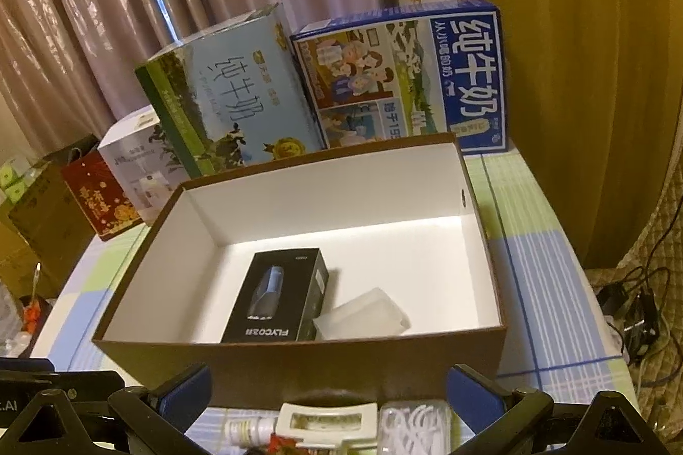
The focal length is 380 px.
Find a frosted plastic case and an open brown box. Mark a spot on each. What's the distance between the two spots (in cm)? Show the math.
Frosted plastic case: at (366, 317), depth ≈ 36.7 cm
Open brown box: at (290, 373), depth ≈ 27.5 cm
Offset in the image plane ≈ 7.2 cm
Depth offset = 36.7 − 27.5 = 9.2 cm
Straight-line distance = √(offset in the image plane² + depth offset²) = √(7.2² + 9.2²) = 11.7 cm
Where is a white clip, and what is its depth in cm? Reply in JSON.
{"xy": [331, 421], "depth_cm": 30.3}
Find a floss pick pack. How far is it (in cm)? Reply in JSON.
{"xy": [415, 429], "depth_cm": 27.8}
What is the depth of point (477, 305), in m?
0.358
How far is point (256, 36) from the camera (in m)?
0.399
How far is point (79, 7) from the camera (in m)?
0.988
